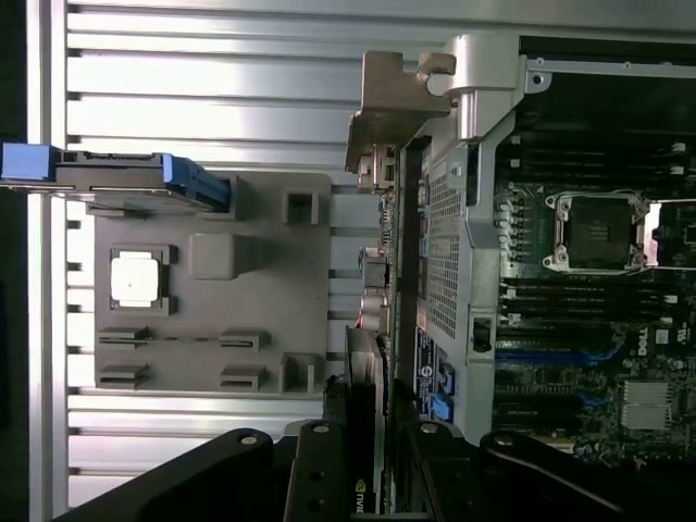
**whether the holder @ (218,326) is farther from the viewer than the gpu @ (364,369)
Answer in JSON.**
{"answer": true}

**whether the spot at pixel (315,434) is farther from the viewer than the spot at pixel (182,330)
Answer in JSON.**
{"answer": false}

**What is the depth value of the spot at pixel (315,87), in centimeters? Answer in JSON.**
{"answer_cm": 39.8}

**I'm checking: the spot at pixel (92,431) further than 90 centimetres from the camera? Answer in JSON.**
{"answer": false}

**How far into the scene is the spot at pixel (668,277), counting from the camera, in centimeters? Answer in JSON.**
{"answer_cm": 39.2}

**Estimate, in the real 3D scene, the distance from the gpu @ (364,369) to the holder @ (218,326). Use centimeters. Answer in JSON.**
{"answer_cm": 28.6}

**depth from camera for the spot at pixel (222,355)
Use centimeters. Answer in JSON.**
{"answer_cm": 39.8}

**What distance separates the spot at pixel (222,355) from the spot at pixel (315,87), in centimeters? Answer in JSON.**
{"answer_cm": 26.4}

